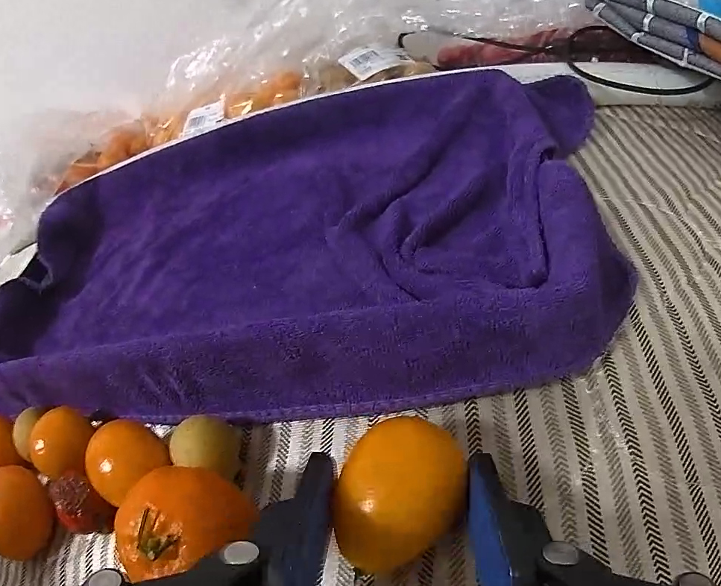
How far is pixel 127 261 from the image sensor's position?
27.4 centimetres

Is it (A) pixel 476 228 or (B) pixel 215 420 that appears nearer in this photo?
(B) pixel 215 420

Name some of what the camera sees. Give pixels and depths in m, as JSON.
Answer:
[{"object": "purple towel", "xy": [317, 259], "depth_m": 0.209}, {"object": "stem", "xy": [154, 546], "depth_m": 0.094}, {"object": "yellow-orange fruit", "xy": [398, 491], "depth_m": 0.097}]

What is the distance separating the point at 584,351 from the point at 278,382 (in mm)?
95

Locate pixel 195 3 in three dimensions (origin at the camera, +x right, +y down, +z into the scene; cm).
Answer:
(-17.8, -31.0, 39.4)

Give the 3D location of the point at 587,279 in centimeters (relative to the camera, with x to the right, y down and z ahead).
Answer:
(6.2, -0.5, 11.6)

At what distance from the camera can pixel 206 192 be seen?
0.306m

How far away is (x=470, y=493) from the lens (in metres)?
0.103

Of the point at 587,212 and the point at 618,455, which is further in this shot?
the point at 587,212

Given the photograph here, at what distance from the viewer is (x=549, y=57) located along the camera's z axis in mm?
282

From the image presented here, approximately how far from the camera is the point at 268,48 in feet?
1.288

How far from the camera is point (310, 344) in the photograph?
0.433ft

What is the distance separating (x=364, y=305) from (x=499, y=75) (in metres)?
0.172

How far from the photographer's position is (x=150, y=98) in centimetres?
45.7

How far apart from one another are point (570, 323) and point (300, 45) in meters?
0.376

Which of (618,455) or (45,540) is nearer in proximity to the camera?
(618,455)

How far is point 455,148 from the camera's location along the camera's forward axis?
237 mm

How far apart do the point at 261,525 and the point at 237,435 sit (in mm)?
69
